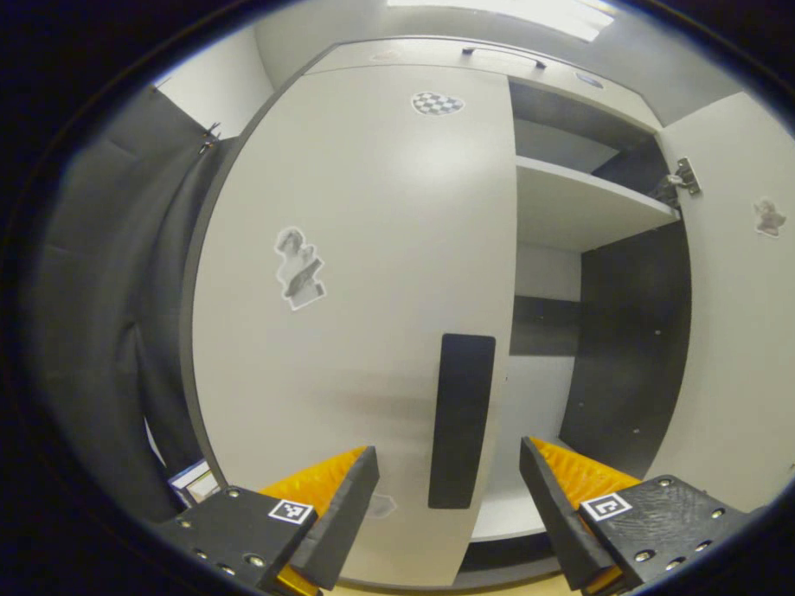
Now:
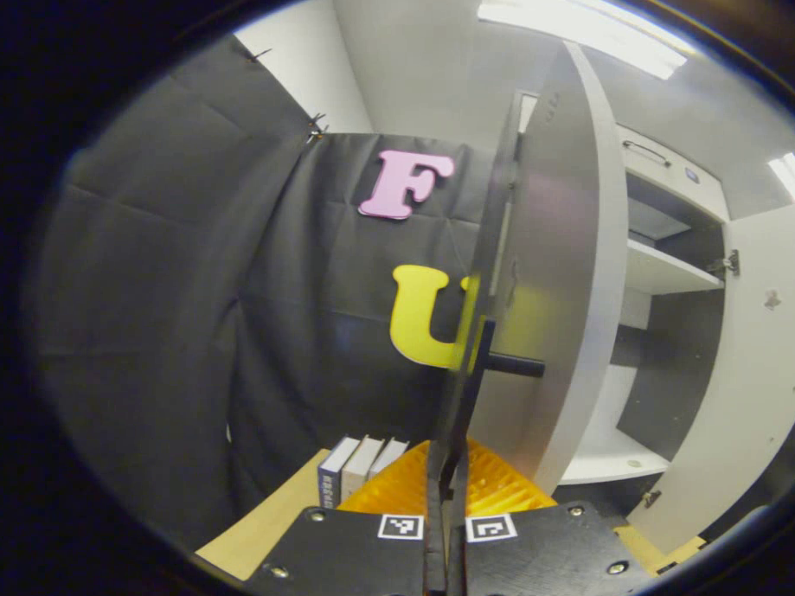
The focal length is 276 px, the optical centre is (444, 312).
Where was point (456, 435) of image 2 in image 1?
on the gripper
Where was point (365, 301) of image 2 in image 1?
hidden
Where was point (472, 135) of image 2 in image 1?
hidden
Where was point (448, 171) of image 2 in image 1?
hidden
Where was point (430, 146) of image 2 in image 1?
hidden
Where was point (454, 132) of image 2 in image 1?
hidden
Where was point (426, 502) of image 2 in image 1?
on the gripper
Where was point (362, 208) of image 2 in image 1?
hidden
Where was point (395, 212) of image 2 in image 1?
hidden
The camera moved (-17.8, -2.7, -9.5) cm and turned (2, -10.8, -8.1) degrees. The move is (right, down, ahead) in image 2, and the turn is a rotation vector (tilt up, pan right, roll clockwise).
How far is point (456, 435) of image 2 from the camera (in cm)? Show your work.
In image 1: it moves with the camera, so can't triangulate
Depth by eye ≈ 10.3 cm
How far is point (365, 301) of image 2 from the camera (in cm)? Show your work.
In image 1: hidden, so can't triangulate
Depth by eye ≈ 70.1 cm
